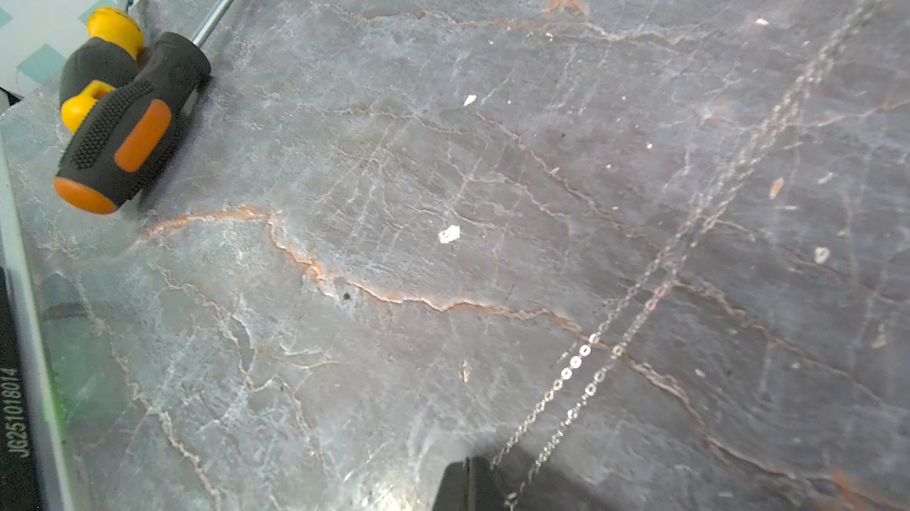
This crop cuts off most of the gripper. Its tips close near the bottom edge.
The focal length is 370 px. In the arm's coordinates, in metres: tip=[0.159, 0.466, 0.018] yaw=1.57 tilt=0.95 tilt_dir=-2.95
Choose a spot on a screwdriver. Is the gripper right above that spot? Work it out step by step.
Screwdriver: pixel (127, 137)
Where the gripper would land: (477, 492)
Gap right in the picture ~ -0.161 m
Gap up in the picture ~ 0.135 m
Picture right, in the arm's axes = (cos(yaw), sin(yaw)) = (cos(1.57), sin(1.57)) = (0.001, 1.000)
Picture up, in the arm's axes = (-sin(yaw), cos(yaw)) = (-1.000, 0.001)
Move = gap right * picture right + gap up * picture up = -0.161 * (0.001, 1.000) + 0.135 * (-1.000, 0.001) = (-0.135, -0.161) m
New position = tip + move = (0.159, 0.466) + (-0.135, -0.161) = (0.024, 0.305) m
Distance to move = sqrt((-0.135)**2 + (-0.161)**2) = 0.210 m
Lined up (within 0.02 m)? 0.210 >= 0.02, so no
